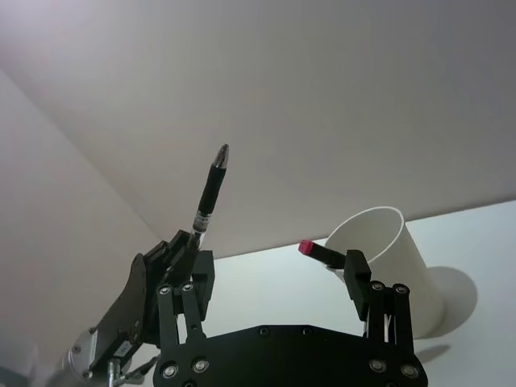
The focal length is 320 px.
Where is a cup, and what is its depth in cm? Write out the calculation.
Location: (376, 231)
Edge pixels: (351, 217), (444, 312)
Apparent size = √((444 − 351)² + (312 − 217)²) = 133 px
Actual size ≈ 13.1 cm
Depth = focal length × actual size ÷ apparent size = 320 × 13.1 ÷ 133 = 31.5 cm
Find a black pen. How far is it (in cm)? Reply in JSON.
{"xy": [218, 169], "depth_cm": 21.2}
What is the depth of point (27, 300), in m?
0.751
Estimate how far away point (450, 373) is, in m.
0.268
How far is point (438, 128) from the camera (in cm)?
37.2
